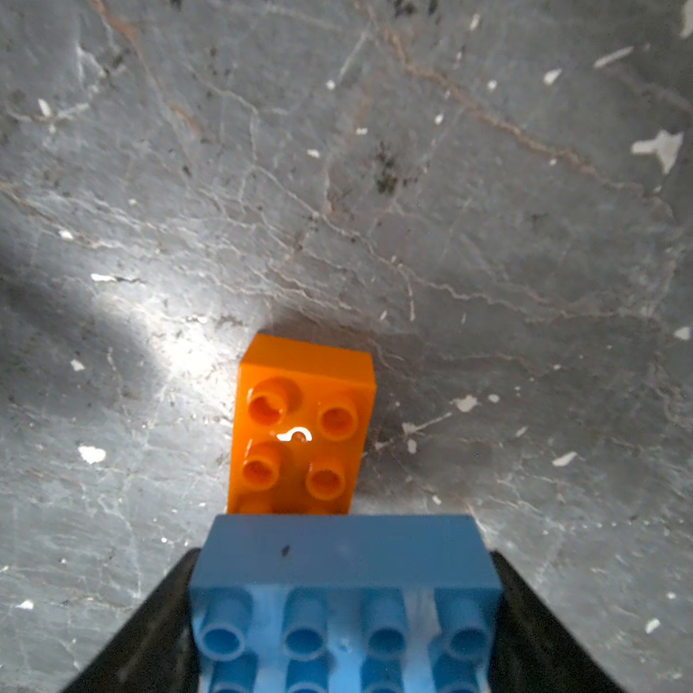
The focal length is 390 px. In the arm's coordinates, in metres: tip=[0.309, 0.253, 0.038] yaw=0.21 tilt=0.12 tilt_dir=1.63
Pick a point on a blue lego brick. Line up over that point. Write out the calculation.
Blue lego brick: pixel (344, 595)
Going straight down, the gripper lands at: (352, 569)
Error right in the image ~ -0.003 m
Error up in the image ~ 0.012 m, after correcting for the viewing angle (in raw pixels, the point is below the landing spot)
Image right, in the arm's axes = (cos(yaw), sin(yaw)) = (cos(0.21), sin(0.21)) = (0.978, 0.208)
Image up, in the arm's axes = (-sin(yaw), cos(yaw)) = (-0.208, 0.978)
Move = error right * image right + error up * image up = -0.003 * (0.978, 0.208) + 0.012 * (-0.208, 0.978) = (-0.005, 0.011) m
Target = tip + move = (0.309, 0.253) + (-0.005, 0.011) = (0.304, 0.264) m
Distance to move = sqrt((-0.005)**2 + 0.011**2) = 0.012 m
Lined up already (within 0.02 m)? 0.012 < 0.02, so yes
